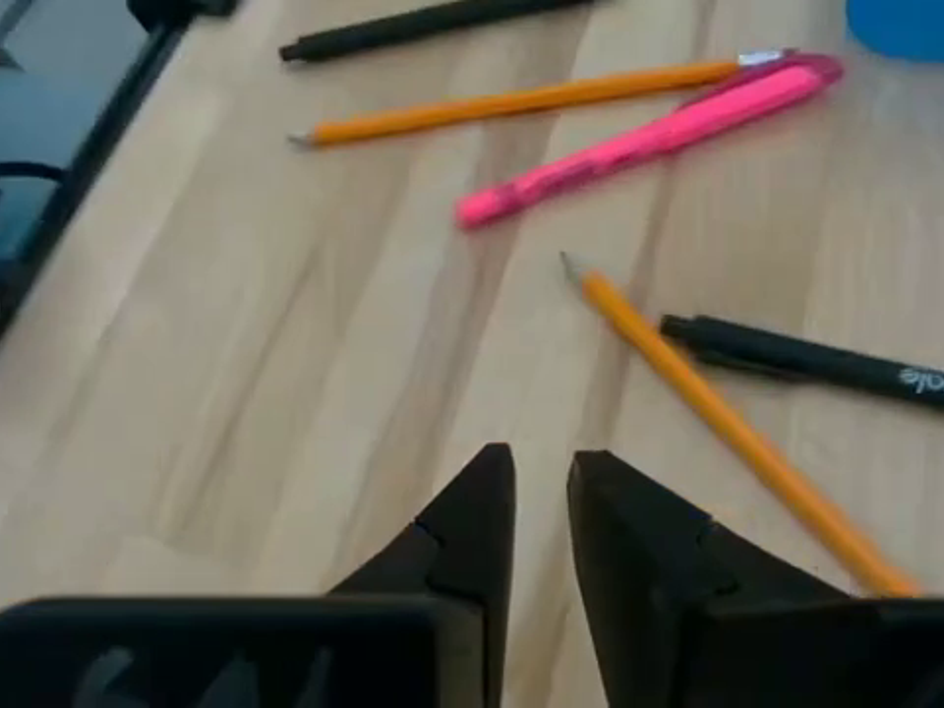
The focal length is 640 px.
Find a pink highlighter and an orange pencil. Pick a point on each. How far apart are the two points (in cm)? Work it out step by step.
Pink highlighter: pixel (771, 87), depth ≈ 21.3 cm
Orange pencil: pixel (413, 118), depth ≈ 24.2 cm
Difference in the image plane ≈ 12.3 cm
Depth difference = 24.2 - 21.3 = 2.9 cm
Distance = √(difference in the image plane² + depth difference²) = √(12.3² + 2.9²) = 12.6 cm
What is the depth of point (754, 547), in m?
0.068
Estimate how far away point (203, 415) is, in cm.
21.4
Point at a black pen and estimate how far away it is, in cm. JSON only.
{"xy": [722, 343], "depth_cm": 18.6}
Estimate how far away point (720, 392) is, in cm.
18.6
